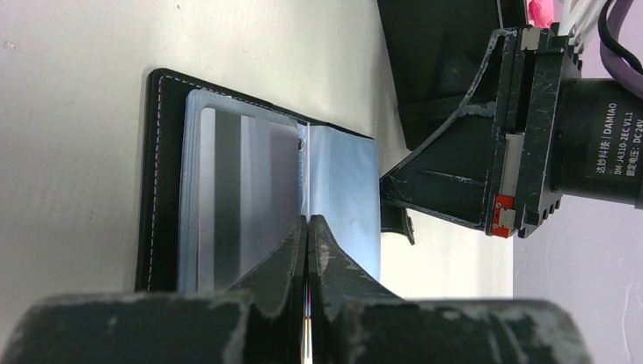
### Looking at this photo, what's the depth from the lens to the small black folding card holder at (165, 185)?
13.2 centimetres.

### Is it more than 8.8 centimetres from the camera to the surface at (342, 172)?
Yes.

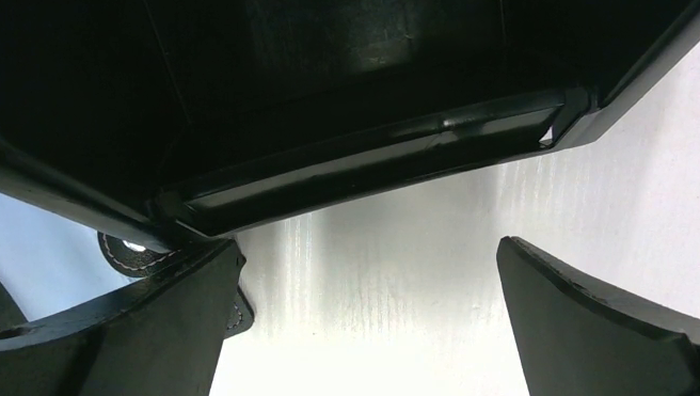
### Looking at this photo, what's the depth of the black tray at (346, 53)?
13.4 centimetres.

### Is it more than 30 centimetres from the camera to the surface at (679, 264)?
No.

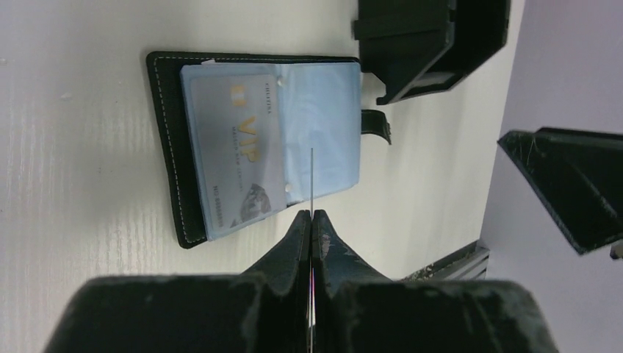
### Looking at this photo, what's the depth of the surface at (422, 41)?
20.9 centimetres.

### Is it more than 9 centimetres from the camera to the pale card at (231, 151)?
Yes.

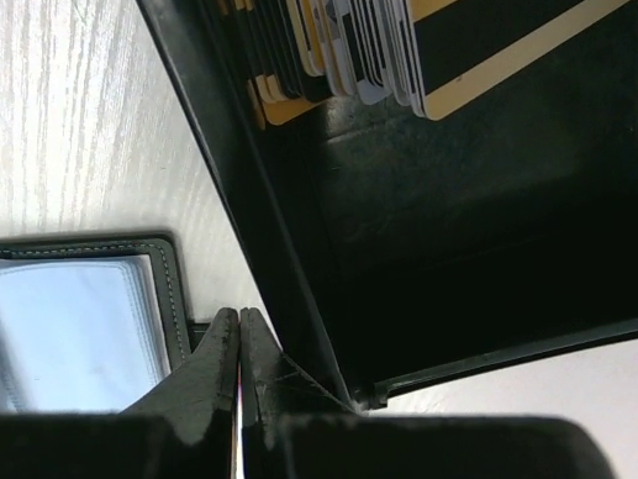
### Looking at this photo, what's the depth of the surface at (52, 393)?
20.1 centimetres.

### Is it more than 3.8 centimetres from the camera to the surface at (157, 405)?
Yes.

